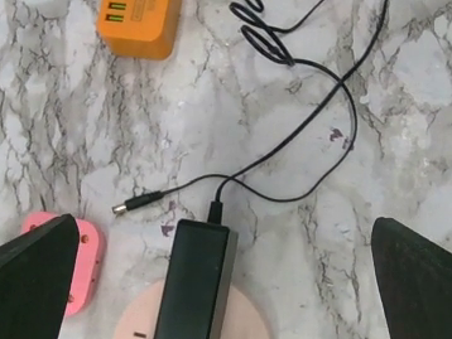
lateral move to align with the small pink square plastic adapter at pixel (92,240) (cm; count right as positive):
-9.7
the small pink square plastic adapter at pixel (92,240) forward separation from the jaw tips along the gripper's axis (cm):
9.5
